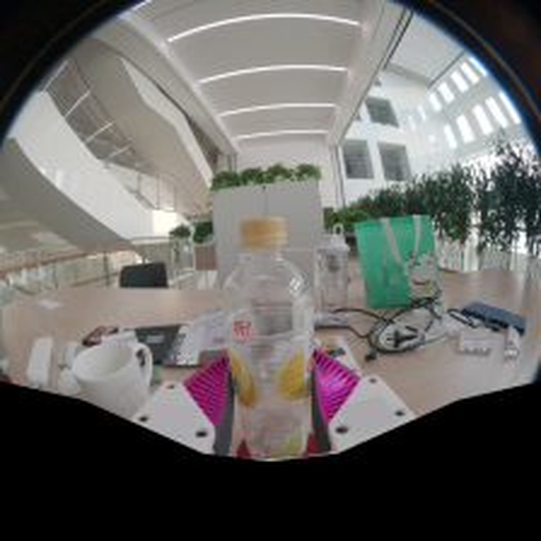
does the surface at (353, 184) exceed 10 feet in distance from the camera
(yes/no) yes
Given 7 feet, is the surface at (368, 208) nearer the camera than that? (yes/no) no
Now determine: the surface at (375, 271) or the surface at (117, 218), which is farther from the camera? the surface at (117, 218)
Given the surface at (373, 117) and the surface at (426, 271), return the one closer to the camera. the surface at (426, 271)
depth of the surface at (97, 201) approx. 9.5 feet
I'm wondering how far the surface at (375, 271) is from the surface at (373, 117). approx. 23.1 feet
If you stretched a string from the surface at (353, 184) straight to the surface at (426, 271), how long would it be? approx. 23.1 feet
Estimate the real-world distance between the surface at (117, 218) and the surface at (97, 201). approx. 2.1 feet
